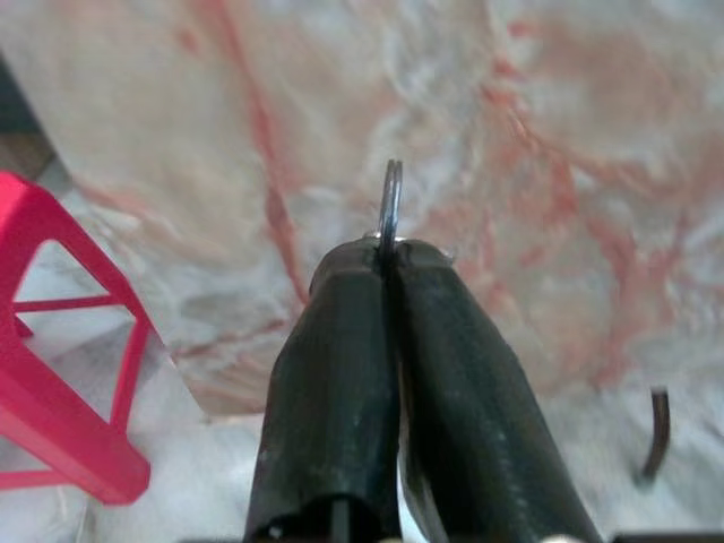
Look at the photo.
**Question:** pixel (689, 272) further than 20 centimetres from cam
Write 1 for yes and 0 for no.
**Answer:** 1

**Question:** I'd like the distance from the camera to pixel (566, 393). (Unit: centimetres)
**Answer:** 54.9 centimetres or so.

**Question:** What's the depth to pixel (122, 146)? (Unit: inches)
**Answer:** Approximately 11.4 inches.

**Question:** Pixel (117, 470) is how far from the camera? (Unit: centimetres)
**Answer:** It's 71.2 centimetres away.

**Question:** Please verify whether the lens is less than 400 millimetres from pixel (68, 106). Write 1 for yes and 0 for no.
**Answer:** 1

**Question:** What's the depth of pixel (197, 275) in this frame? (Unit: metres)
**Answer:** Somewhere near 0.374 metres.

